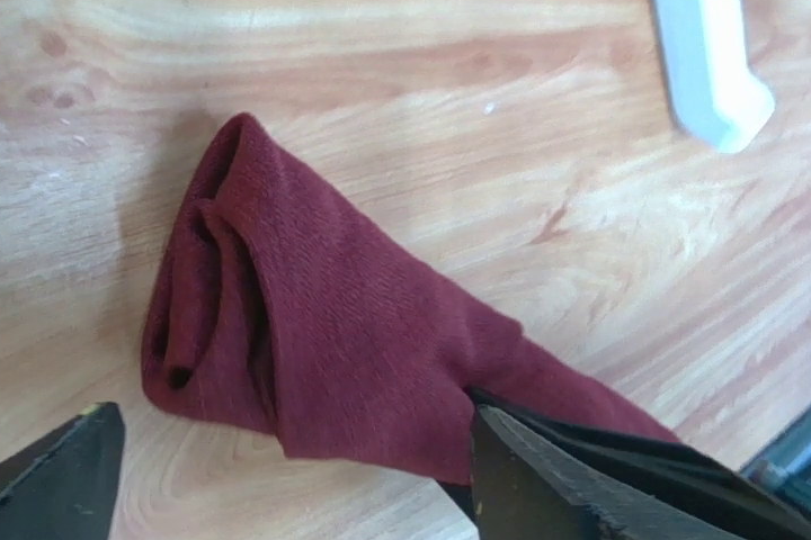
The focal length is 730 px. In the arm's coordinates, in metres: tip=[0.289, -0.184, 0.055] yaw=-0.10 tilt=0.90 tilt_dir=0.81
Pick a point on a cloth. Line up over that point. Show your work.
Cloth: pixel (321, 345)
Spot straight below the gripper: (213, 388)
Gap right in the image ≈ 0.025 m
Gap up in the image ≈ 0.010 m
Image right, in the arm's axes = (cos(yaw), sin(yaw)) = (cos(-0.10), sin(-0.10)) = (0.995, -0.100)
Image up, in the arm's axes = (-sin(yaw), cos(yaw)) = (0.100, 0.995)
Move = gap right * image right + gap up * image up = 0.025 * (0.995, -0.100) + 0.010 * (0.100, 0.995) = (0.026, 0.007) m
New position = tip + move = (0.289, -0.184) + (0.026, 0.007) = (0.315, -0.177) m
Length of the move = sqrt(0.026^2 + 0.007^2) = 0.027 m
Lined up before moving (within 0.02 m)? 0.027 >= 0.02, so no
